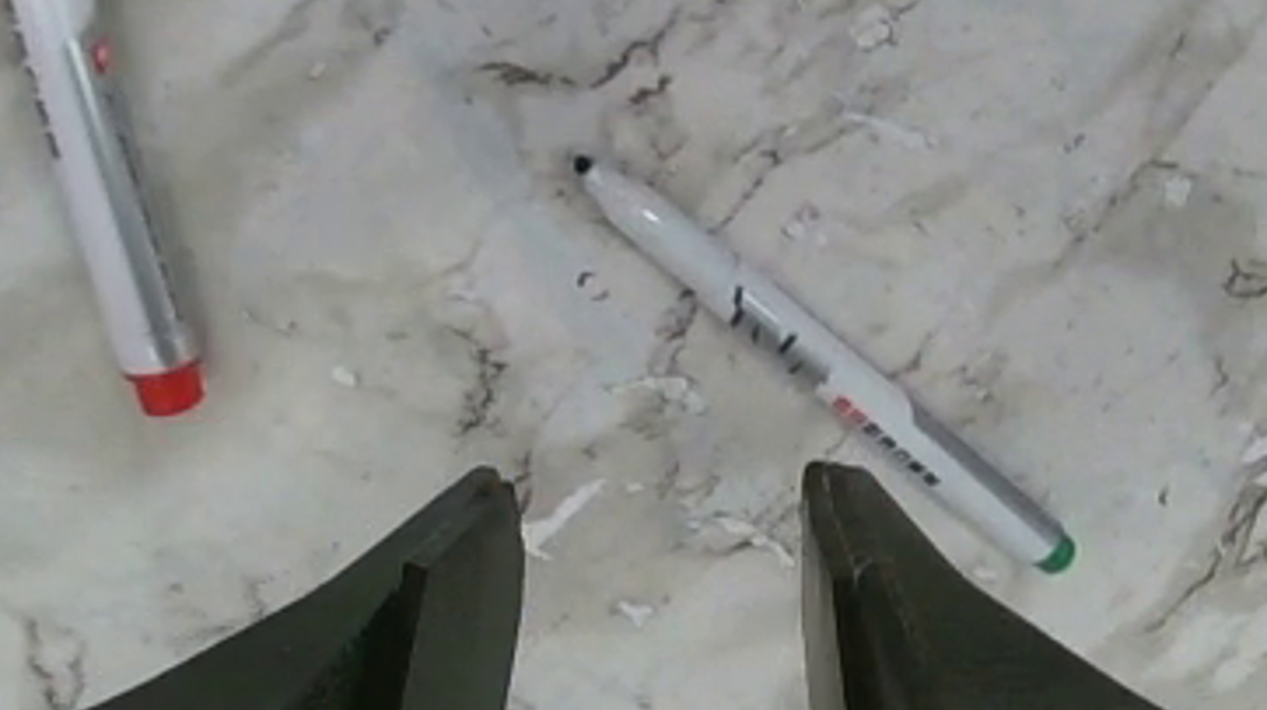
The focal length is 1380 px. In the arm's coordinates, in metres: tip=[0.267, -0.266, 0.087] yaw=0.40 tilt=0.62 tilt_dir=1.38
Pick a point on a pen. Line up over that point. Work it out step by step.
Pen: pixel (684, 250)
Going straight down, the gripper lands at: (499, 282)
Gap right in the image: about 0.028 m
Gap up in the image: about 0.004 m
Image right, in the arm's axes = (cos(yaw), sin(yaw)) = (cos(0.40), sin(0.40)) = (0.921, 0.389)
Image up, in the arm's axes = (-sin(yaw), cos(yaw)) = (-0.389, 0.921)
Move = gap right * image right + gap up * image up = 0.028 * (0.921, 0.389) + 0.004 * (-0.389, 0.921) = (0.024, 0.015) m
New position = tip + move = (0.267, -0.266) + (0.024, 0.015) = (0.291, -0.251) m
Length of the move = sqrt(0.024^2 + 0.015^2) = 0.028 m
Lined up to begin with (within 0.02 m)? 0.028 >= 0.02, so no
